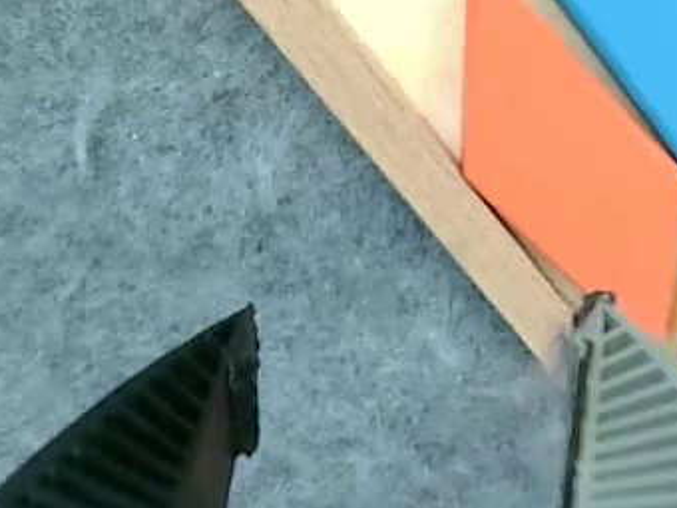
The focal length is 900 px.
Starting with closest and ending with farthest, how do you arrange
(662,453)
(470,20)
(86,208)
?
(662,453) < (470,20) < (86,208)

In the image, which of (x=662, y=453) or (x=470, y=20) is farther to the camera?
(x=470, y=20)

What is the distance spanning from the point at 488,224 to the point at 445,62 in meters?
0.027

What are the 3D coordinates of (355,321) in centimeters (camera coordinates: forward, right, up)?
(16.6, 0.3, -1.2)

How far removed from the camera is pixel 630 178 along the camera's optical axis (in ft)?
0.474

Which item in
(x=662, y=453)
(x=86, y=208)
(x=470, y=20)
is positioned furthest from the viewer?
(x=86, y=208)

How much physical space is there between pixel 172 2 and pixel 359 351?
0.232 ft

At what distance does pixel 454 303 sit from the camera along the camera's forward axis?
0.537 ft

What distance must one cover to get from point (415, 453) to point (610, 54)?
0.270ft

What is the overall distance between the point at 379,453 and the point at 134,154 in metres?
0.073

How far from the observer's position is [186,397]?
0.112 meters

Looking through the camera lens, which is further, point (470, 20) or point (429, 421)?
point (429, 421)

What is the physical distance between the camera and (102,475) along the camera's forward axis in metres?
0.097

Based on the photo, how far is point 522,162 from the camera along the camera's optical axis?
5.69 inches

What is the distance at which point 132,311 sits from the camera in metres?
0.167

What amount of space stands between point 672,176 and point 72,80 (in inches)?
3.94

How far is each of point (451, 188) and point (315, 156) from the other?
0.080ft

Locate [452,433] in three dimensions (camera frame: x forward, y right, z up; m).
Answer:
(0.173, 0.022, -0.034)

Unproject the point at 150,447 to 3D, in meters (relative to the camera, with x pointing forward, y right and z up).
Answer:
(0.103, -0.021, -0.022)

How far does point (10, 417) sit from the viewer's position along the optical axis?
0.577ft

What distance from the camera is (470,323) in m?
0.165

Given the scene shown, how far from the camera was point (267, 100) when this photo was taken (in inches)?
5.97

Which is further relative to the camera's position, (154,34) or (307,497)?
(307,497)
